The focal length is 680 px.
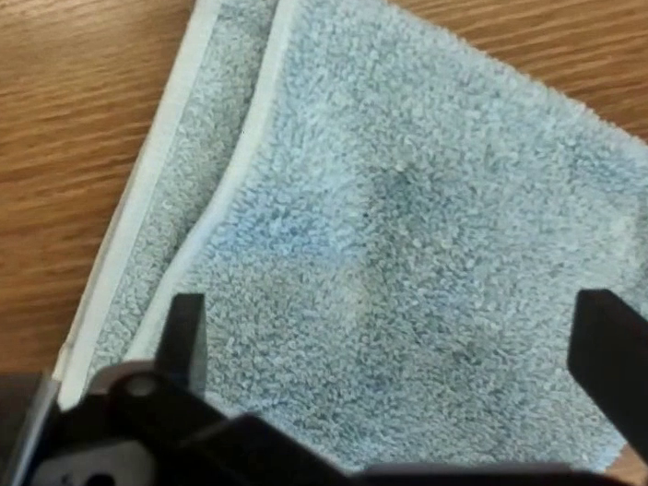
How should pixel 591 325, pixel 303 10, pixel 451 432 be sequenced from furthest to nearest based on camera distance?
1. pixel 451 432
2. pixel 303 10
3. pixel 591 325

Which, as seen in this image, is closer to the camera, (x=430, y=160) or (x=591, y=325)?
(x=591, y=325)

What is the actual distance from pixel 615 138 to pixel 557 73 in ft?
0.093

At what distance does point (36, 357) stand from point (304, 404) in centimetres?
9.8

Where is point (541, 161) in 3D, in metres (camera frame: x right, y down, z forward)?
(0.071, -0.027, 0.226)

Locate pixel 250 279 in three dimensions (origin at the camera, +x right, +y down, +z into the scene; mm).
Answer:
(-25, 13, 230)

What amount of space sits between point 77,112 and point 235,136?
0.178 feet

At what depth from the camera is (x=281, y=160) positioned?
0.218m

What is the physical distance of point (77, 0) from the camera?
0.698ft

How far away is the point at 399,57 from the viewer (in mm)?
213

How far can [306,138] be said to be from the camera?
0.217 metres

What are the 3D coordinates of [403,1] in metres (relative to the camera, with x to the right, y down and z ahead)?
(0.025, -0.078, 0.220)

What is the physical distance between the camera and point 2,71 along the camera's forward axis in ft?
0.708

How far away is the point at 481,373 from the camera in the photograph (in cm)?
24.5

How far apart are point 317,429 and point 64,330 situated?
98 mm

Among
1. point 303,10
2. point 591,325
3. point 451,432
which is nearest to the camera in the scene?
point 591,325

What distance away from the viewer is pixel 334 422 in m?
0.244

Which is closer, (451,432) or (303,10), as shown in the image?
(303,10)

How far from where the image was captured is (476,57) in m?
0.216

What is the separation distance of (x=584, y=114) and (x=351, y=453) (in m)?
0.141

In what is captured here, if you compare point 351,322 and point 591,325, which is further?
point 351,322

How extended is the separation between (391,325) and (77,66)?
0.451ft

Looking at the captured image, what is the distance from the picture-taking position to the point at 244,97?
215 mm
